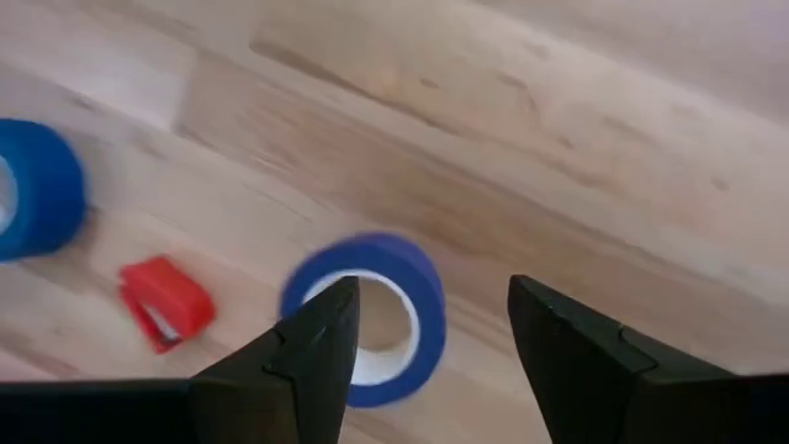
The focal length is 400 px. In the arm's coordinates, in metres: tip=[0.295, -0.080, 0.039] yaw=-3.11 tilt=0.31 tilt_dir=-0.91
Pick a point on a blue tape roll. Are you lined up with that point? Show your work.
Blue tape roll: at (44, 215)
Going straight down, the gripper lands at: (454, 254)
Offset right in the image ≈ -0.166 m
Offset up in the image ≈ 0.016 m
Image right, in the arm's axes = (cos(yaw), sin(yaw)) = (cos(-3.11), sin(-3.11)) = (-1.000, -0.032)
Image up, in the arm's axes = (-sin(yaw), cos(yaw)) = (0.032, -1.000)
Move = offset right * image right + offset up * image up = -0.166 * (-1.000, -0.032) + 0.016 * (0.032, -1.000) = (0.167, -0.011) m
Goal = tip + move = (0.295, -0.080) + (0.167, -0.011) = (0.462, -0.091) m
Distance to move = sqrt(0.167^2 + (-0.011)^2) = 0.167 m
Lined up (within 0.02 m)? 0.167 >= 0.02, so no
